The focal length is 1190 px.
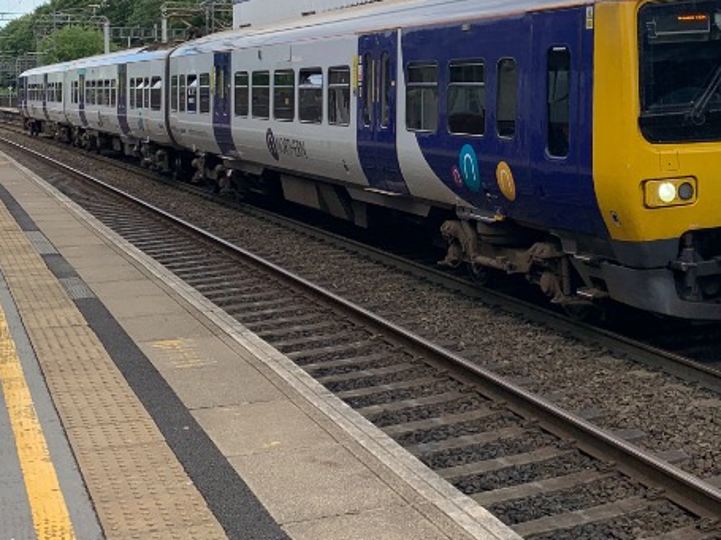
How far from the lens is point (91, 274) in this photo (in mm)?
12458

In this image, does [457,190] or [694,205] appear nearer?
[694,205]

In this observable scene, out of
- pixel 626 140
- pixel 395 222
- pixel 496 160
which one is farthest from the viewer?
pixel 395 222

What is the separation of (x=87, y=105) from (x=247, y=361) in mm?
26119

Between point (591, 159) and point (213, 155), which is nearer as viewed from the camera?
point (591, 159)

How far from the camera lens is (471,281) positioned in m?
11.5

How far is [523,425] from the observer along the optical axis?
7.04 m

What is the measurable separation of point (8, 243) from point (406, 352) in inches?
294

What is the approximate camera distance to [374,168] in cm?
1231

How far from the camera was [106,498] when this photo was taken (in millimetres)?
5623

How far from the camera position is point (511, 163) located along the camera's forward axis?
359 inches

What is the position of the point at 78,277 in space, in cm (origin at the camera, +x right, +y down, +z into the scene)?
(-274, 5, 1223)

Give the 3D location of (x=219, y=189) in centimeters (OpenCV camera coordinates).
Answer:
(-244, -144, 2128)

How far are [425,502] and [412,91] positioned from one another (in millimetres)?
6331

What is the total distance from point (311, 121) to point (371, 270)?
245 centimetres

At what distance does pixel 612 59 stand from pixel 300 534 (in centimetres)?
413

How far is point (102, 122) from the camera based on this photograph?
1221 inches

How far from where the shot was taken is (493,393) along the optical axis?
759cm

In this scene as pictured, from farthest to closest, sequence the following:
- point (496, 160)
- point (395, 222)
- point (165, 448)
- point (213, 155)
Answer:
1. point (213, 155)
2. point (395, 222)
3. point (496, 160)
4. point (165, 448)

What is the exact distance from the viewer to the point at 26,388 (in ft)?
25.0

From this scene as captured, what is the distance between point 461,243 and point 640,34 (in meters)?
3.54

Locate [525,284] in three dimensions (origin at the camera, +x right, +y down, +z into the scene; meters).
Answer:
(1.54, 0.13, 11.08)

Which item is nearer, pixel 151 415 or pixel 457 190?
pixel 151 415
